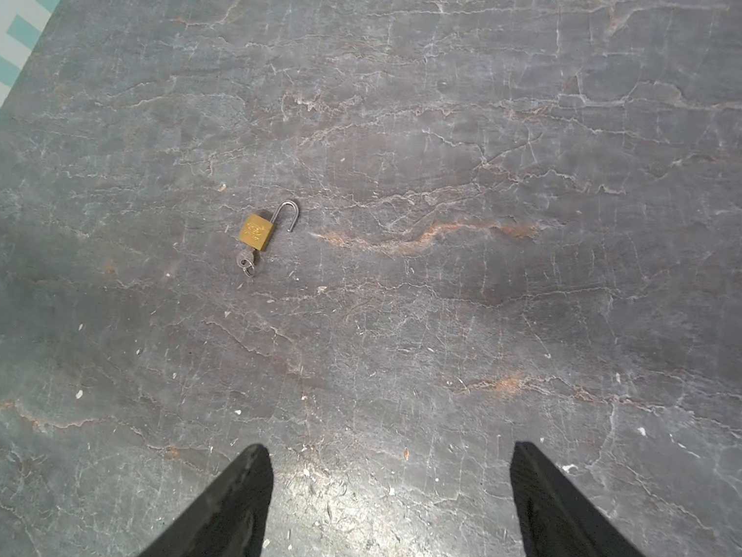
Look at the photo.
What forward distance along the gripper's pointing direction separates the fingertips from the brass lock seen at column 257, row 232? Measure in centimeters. 20.4 cm.
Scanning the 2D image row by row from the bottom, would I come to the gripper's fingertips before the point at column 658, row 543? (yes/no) No.
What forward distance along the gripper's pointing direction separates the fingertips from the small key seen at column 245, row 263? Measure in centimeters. 19.8 cm.
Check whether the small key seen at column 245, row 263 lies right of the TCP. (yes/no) No.
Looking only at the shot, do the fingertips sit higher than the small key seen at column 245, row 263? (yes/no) No.
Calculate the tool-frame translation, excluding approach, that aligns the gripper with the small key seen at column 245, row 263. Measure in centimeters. Left by 12.1 cm; down by 2.7 cm.
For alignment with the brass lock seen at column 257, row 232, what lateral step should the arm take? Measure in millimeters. Left by 109 mm.
